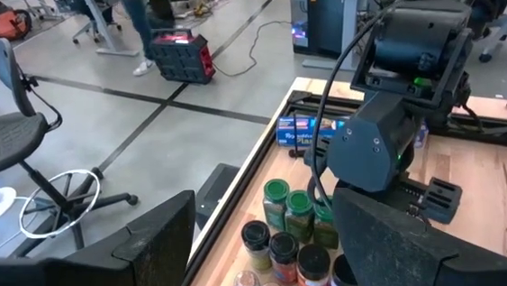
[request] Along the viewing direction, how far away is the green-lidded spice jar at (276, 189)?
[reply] about 497 mm
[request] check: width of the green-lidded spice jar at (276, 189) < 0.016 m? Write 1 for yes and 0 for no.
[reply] 0
